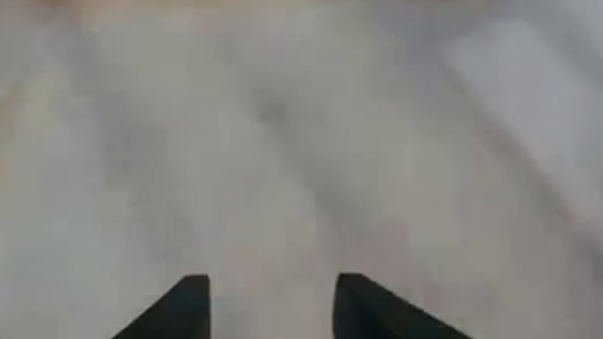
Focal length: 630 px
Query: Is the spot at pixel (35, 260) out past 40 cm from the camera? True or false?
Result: false
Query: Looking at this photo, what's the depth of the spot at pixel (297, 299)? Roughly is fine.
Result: Looks like 23 cm.
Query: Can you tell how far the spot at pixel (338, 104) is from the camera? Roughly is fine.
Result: Looks like 28 cm.
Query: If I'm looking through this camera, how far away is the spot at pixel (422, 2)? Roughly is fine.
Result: 31 cm or so.
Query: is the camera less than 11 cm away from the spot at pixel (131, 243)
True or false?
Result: false
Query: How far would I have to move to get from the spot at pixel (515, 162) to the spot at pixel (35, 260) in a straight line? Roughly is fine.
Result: About 20 cm.
